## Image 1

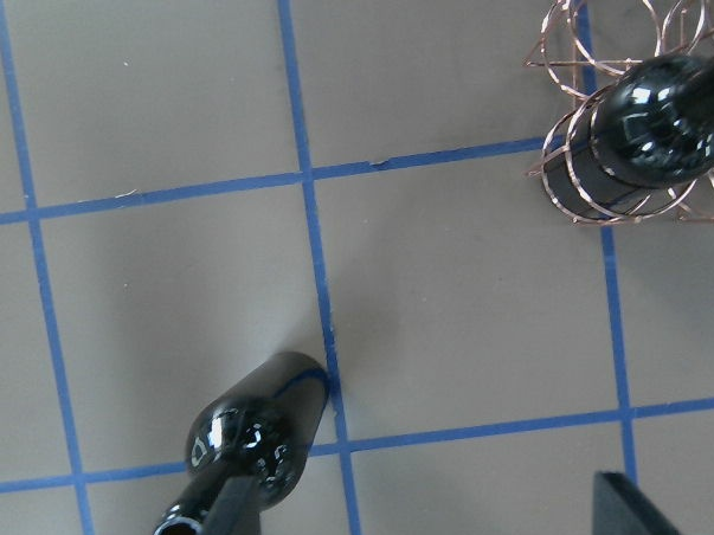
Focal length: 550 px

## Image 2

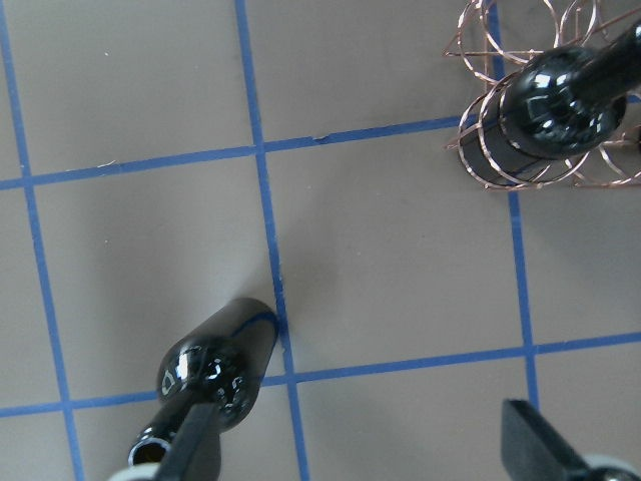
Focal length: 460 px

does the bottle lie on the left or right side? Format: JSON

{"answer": "right"}

